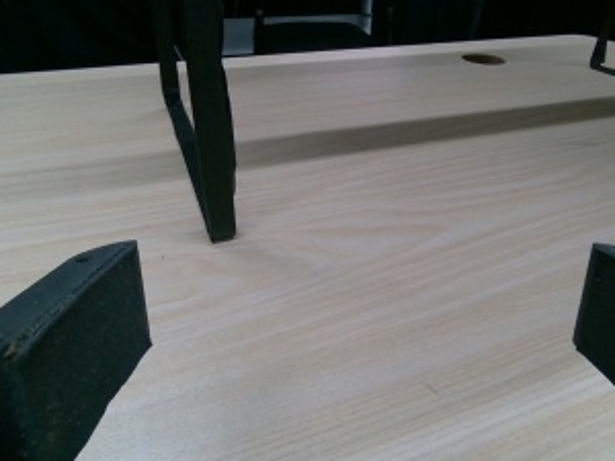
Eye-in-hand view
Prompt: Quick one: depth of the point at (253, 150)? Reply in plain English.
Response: The camera sees the point at (253, 150) at a depth of 30.0 centimetres.

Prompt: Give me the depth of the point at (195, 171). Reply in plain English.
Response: In this image, the depth of the point at (195, 171) is roughly 27.2 centimetres.

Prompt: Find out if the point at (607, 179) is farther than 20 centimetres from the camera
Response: Yes.

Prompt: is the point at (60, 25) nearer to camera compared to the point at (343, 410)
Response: No.

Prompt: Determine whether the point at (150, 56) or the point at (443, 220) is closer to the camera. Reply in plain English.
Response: Comparing the point at (150, 56) and the point at (443, 220), the smaller distance from the camera belongs to the point at (443, 220).

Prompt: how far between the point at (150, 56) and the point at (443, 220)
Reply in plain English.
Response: Measured in 3D, the distance from the point at (150, 56) to the point at (443, 220) is 217.6 centimetres.

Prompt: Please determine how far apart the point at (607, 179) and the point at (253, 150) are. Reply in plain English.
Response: Between the point at (607, 179) and the point at (253, 150), the distance is 22.8 centimetres.

